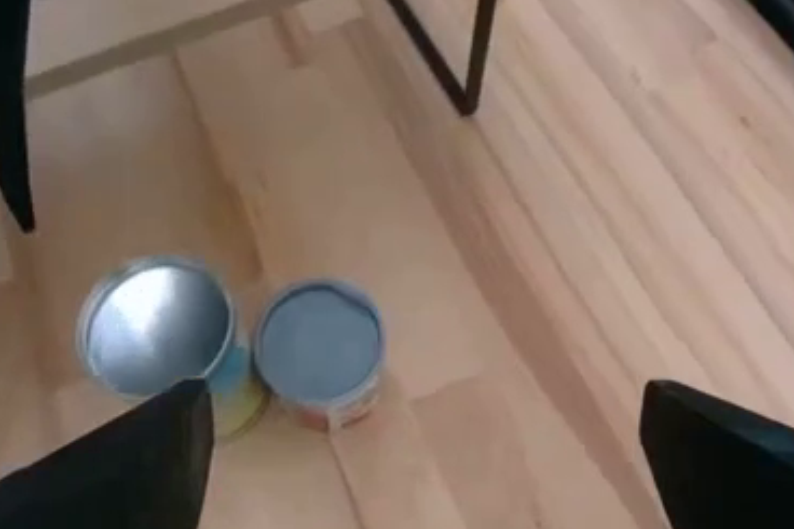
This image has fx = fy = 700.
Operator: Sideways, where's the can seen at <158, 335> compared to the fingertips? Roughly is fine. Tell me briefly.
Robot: Just about 103 millimetres left.
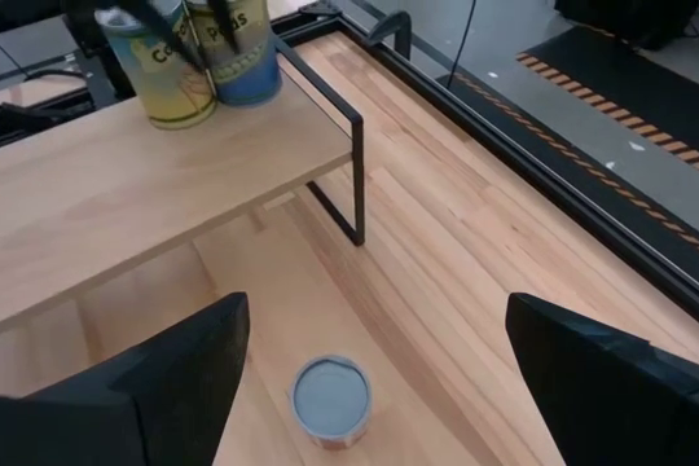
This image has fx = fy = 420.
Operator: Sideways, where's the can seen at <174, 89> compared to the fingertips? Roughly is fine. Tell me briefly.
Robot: Just about 159 millimetres left.
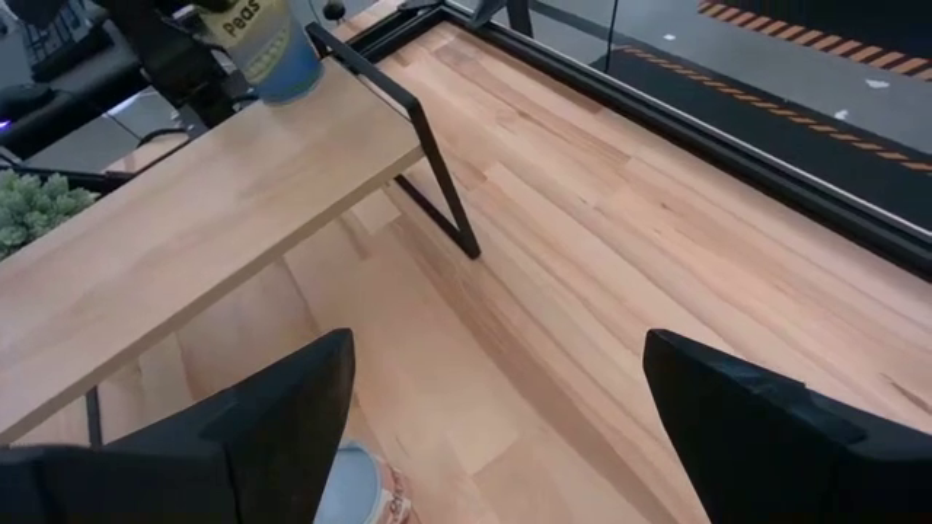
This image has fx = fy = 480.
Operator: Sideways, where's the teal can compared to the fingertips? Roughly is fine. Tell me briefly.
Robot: Just about 174 millimetres left.
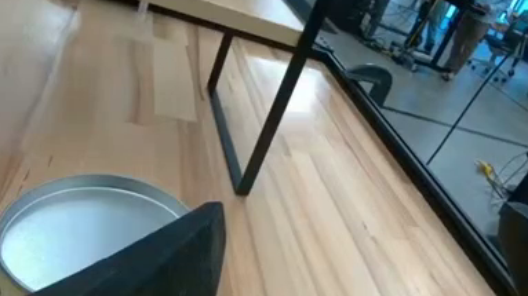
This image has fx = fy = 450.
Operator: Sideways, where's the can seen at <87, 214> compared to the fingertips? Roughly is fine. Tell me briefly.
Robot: Just about 100 millimetres left.
